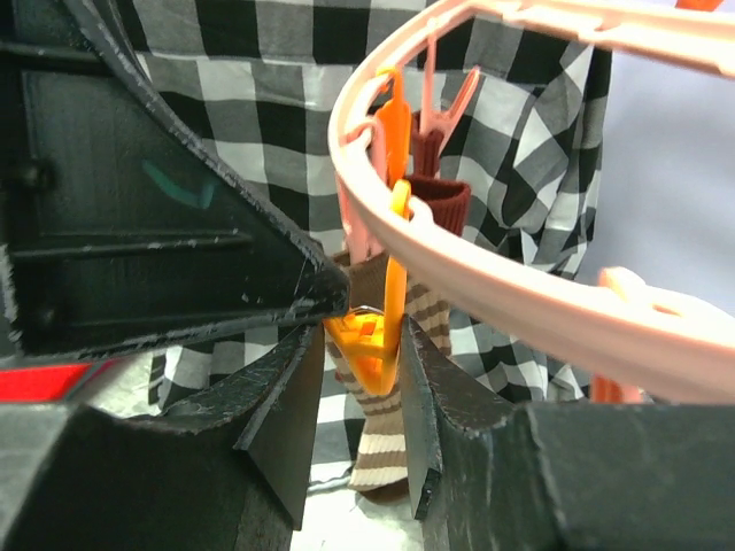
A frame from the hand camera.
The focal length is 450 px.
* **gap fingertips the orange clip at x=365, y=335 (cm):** 0.3
